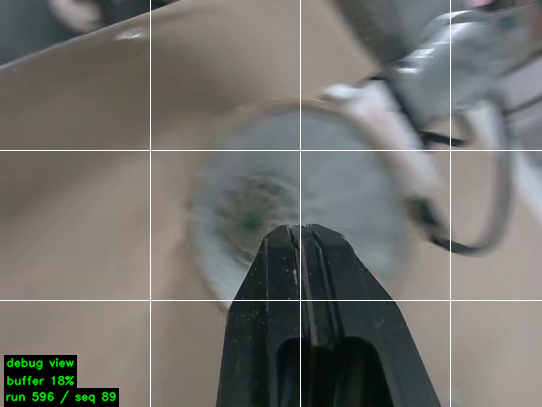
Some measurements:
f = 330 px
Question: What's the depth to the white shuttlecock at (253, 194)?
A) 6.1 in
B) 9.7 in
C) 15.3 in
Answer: A)

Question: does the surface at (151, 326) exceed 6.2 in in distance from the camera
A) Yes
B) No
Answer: A)

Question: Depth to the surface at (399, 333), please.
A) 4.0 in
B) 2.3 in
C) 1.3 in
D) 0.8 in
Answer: B)

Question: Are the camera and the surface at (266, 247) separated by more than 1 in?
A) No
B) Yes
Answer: B)

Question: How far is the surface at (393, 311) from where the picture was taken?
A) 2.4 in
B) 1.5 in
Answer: A)

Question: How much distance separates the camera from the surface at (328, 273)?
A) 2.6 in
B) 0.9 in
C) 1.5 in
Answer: A)

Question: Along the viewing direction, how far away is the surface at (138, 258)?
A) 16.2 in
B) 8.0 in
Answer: B)

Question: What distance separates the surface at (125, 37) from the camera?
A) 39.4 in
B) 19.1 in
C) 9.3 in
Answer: C)

